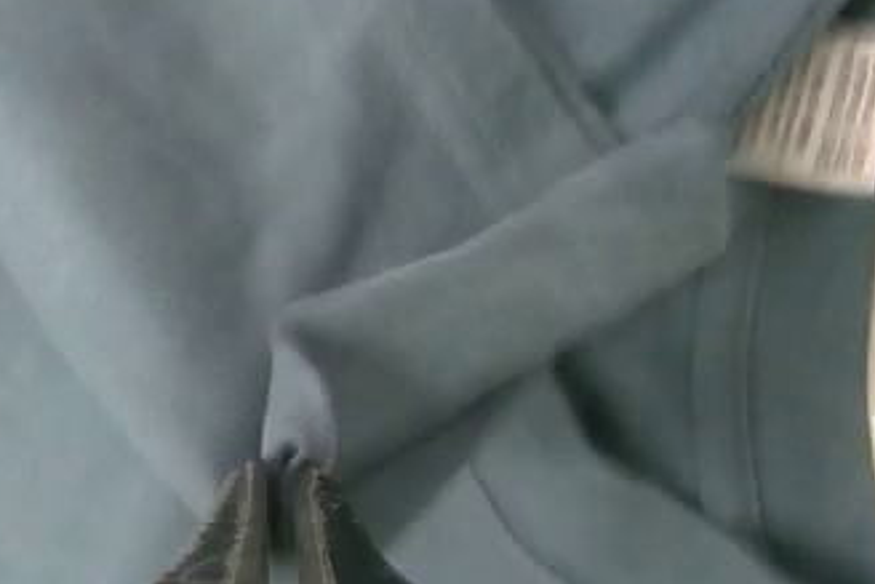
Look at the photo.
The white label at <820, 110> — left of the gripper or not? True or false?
false

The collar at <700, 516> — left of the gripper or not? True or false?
false

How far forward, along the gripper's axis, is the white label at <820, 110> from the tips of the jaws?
7.2cm

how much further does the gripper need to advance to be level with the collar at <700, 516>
2.8cm

